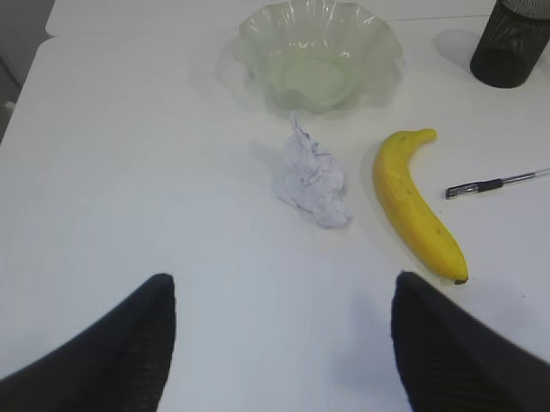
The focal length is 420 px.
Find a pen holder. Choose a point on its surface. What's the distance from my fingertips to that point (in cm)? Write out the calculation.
Where the fingertips would meet: pixel (283, 302), depth ≈ 12.0 cm
Pen holder: pixel (516, 34), depth ≈ 52.6 cm
Forward = object depth - fingertip depth = 52.6 - 12.0 = 40.6 cm
Right of the fingertips ≈ 29.5 cm
Down from the fingertips ≈ -22.6 cm
Distance = √(forward² + right² + down²) = √(40.6² + 29.5² + (-22.6)²) = 55.0 cm
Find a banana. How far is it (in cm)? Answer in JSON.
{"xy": [411, 216], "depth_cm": 42.0}
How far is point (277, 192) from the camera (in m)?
0.479
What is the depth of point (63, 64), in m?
0.611
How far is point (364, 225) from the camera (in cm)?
45.4
